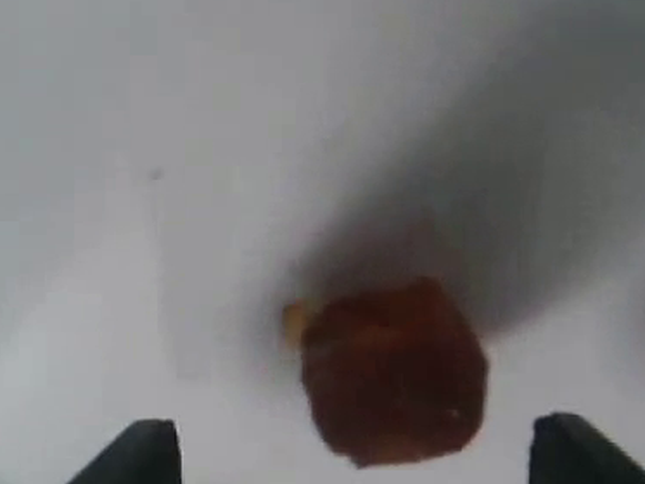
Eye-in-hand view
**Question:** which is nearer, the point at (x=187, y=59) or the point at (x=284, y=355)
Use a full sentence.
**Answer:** Comparing how far the point at (x=187, y=59) and the point at (x=284, y=355) are from the camera, the nearer is the point at (x=187, y=59).

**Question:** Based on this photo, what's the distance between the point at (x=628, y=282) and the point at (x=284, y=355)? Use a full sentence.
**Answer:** The segment joining the point at (x=628, y=282) and the point at (x=284, y=355) has a length of 2.1 inches.

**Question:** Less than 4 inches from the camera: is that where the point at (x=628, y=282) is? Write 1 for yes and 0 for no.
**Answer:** 0

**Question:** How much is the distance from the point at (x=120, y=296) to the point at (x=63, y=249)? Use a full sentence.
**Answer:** Measured point to point, the point at (x=120, y=296) and the point at (x=63, y=249) are 0.4 inches apart.

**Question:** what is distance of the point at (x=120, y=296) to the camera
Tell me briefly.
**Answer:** The depth of the point at (x=120, y=296) is 4.9 inches.

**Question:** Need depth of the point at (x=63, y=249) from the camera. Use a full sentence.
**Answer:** The range from the camera to the point at (x=63, y=249) is 4.7 inches.

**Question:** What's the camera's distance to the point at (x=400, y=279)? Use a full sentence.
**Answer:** Relative to the camera, the point at (x=400, y=279) sits at a depth of 4.9 inches.

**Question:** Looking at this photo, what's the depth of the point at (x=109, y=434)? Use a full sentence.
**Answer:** From where the picture was taken, the point at (x=109, y=434) is about 5.5 inches away.

